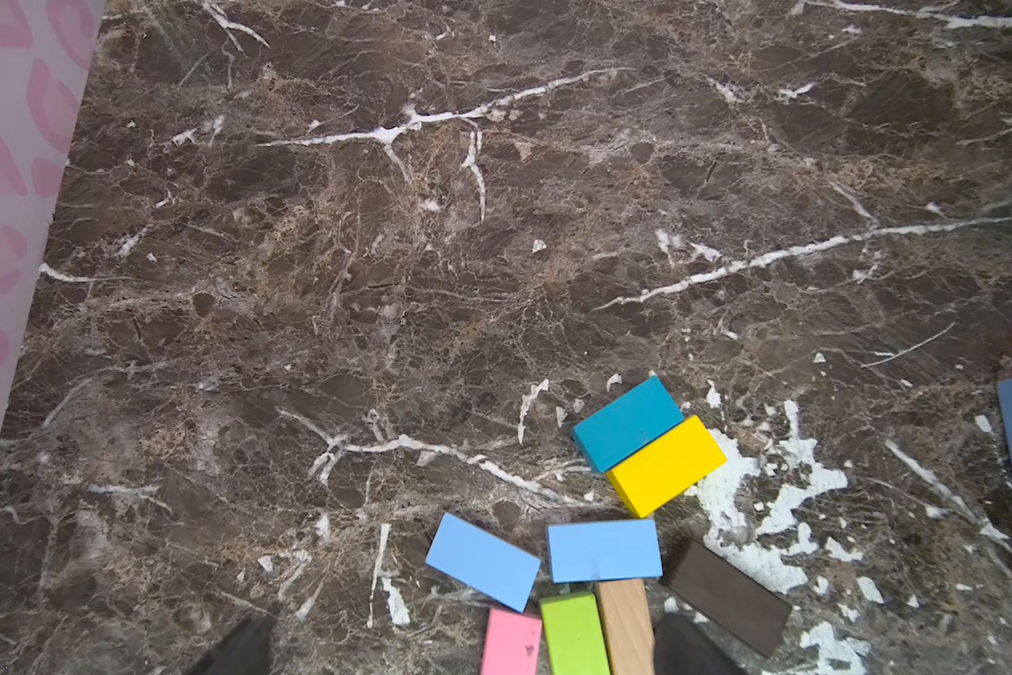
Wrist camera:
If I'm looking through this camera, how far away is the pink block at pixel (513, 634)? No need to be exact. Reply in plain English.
About 240 mm.
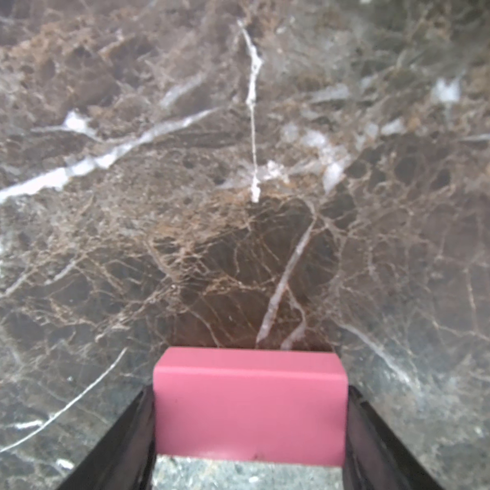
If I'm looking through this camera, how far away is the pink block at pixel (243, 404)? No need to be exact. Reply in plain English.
About 86 mm.
